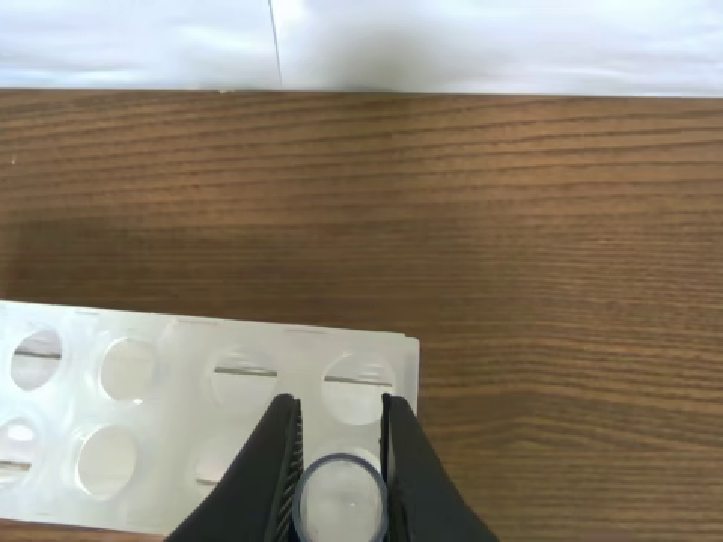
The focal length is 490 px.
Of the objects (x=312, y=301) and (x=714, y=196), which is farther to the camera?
(x=714, y=196)

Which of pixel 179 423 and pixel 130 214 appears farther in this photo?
pixel 130 214

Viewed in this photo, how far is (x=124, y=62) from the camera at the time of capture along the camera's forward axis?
25.2 cm

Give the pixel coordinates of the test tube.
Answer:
[342,493]

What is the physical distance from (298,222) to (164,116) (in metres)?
0.099

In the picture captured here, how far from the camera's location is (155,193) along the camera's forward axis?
249mm

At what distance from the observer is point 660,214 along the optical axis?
0.253m

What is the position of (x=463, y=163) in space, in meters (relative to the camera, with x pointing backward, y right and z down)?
(-0.260, 0.053, -0.056)

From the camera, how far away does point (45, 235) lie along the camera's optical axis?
239 millimetres

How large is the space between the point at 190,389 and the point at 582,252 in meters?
0.197

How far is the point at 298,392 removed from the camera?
0.124 metres

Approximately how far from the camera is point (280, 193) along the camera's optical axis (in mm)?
251

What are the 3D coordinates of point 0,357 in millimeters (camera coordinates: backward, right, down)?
(-127, -97, 23)

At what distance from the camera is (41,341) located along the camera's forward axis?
0.429 feet

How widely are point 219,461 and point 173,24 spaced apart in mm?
204

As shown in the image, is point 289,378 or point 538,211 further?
point 538,211

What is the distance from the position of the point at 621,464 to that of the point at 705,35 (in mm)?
201

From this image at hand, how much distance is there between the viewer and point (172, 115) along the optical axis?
0.266 meters
